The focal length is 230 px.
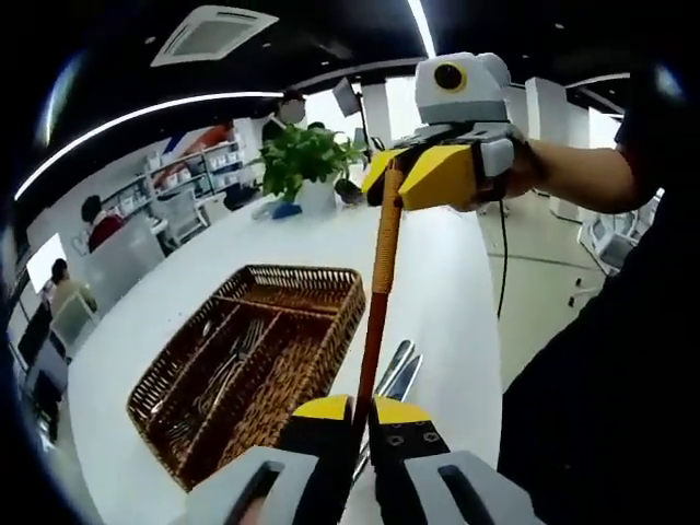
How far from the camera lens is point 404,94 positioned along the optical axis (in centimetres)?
334.2

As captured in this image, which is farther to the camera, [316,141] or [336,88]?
[336,88]

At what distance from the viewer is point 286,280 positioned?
1.294 ft

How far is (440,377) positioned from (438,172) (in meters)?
0.22

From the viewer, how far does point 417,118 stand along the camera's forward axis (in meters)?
3.55

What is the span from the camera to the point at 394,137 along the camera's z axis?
3.96m

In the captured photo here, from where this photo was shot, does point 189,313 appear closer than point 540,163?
No

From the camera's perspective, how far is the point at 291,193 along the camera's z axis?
2.286ft

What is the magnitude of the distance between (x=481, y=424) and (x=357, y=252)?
15.81 inches

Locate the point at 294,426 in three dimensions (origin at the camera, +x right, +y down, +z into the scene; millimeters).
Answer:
(-26, 54, 73)

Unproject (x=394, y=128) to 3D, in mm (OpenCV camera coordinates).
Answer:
(635, -3098, 3856)

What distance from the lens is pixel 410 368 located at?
0.25 m

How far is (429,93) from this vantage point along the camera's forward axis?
0.437 ft

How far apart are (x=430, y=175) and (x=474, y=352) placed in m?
0.23

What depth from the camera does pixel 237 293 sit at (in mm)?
396

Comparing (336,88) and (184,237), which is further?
(184,237)

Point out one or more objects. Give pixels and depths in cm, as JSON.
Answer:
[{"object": "orange-handled knife", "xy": [382, 273], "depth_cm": 9.0}, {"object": "wicker tray", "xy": [328, 339], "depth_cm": 23.8}]

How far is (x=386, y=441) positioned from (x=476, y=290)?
0.33 metres
